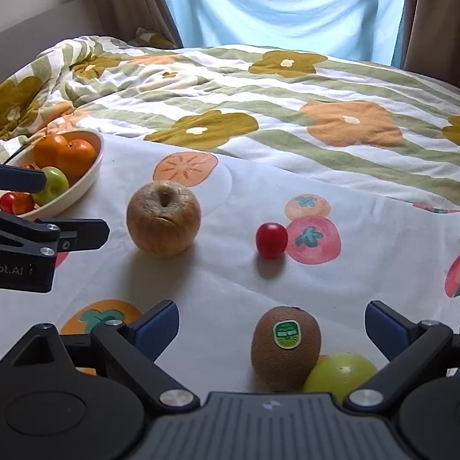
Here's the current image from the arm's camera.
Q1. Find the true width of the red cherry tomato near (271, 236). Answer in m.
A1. 0.029 meters, roughly.

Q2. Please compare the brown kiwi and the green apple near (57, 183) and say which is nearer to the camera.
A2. the brown kiwi

